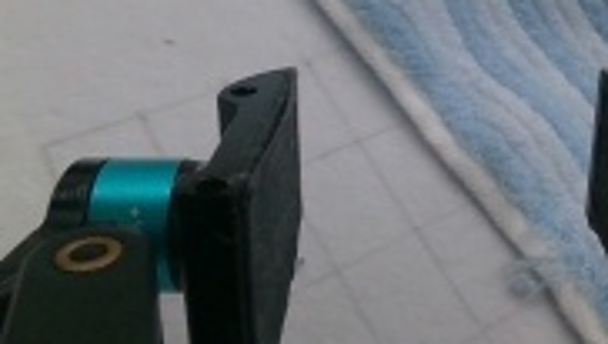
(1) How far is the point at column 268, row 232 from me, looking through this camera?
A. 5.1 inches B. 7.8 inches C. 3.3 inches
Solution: C. 3.3 inches
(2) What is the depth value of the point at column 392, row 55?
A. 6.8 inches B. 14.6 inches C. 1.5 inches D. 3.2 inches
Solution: A. 6.8 inches
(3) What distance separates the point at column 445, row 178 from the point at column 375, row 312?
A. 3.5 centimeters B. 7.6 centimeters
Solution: A. 3.5 centimeters
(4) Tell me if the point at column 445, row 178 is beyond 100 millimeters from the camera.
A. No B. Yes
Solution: B. Yes
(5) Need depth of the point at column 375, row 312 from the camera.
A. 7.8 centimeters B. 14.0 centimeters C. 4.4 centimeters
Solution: B. 14.0 centimeters
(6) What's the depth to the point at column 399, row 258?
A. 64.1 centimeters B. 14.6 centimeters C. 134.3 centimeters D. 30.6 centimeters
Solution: B. 14.6 centimeters
